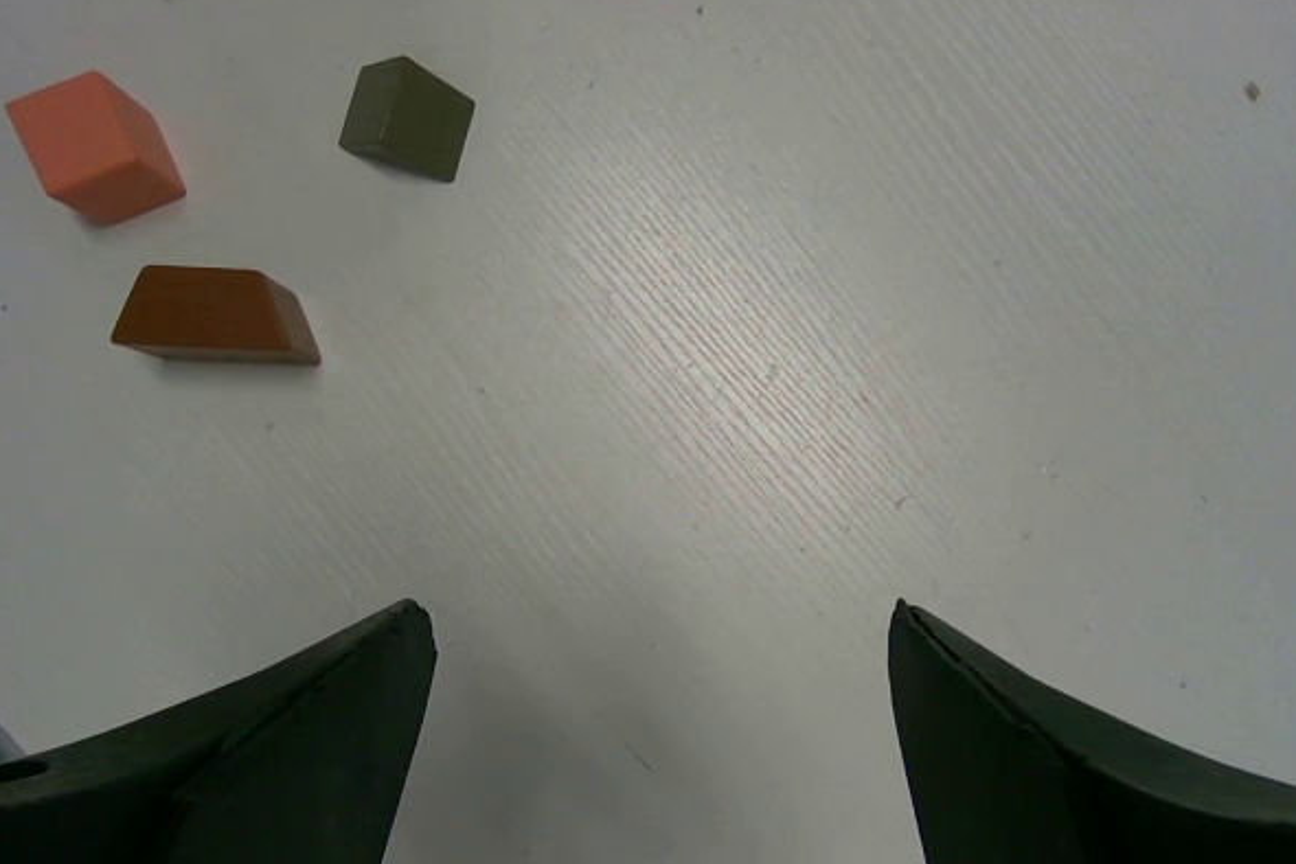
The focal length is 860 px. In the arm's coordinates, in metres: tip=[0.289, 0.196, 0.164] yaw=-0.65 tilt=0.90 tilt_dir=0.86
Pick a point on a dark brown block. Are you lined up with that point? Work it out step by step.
Dark brown block: at (185, 314)
Going straight down, the gripper lands at: (644, 576)
Error right in the picture ≈ -0.140 m
Error up in the picture ≈ 0.080 m
Picture right, in the arm's axes = (cos(yaw), sin(yaw)) = (cos(-0.65), sin(-0.65)) = (0.796, -0.605)
Picture up, in the arm's axes = (-sin(yaw), cos(yaw)) = (0.605, 0.796)
Move = error right × picture right + error up × picture up = -0.140 × (0.796, -0.605) + 0.080 × (0.605, 0.796) = (-0.063, 0.148) m
Goal = tip + move = (0.289, 0.196) + (-0.063, 0.148) = (0.226, 0.344) m
Distance to move = √((-0.063)² + 0.148²) = 0.161 m
Lined up (within 0.02 m)? 0.161 ≥ 0.02, so no
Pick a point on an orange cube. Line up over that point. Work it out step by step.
Orange cube: at (97, 150)
Going straight down, the gripper lands at: (644, 576)
Error right in the picture ≈ -0.166 m
Error up in the picture ≈ 0.129 m
Picture right, in the arm's axes = (cos(yaw), sin(yaw)) = (cos(-0.65), sin(-0.65)) = (0.796, -0.605)
Picture up, in the arm's axes = (-sin(yaw), cos(yaw)) = (0.605, 0.796)
Move = error right × picture right + error up × picture up = -0.166 × (0.796, -0.605) + 0.129 × (0.605, 0.796) = (-0.054, 0.203) m
Goal = tip + move = (0.289, 0.196) + (-0.054, 0.203) = (0.235, 0.399) m
Distance to move = √((-0.054)² + 0.203²) = 0.210 m
Lined up before moving (within 0.02 m)? 0.210 ≥ 0.02, so no
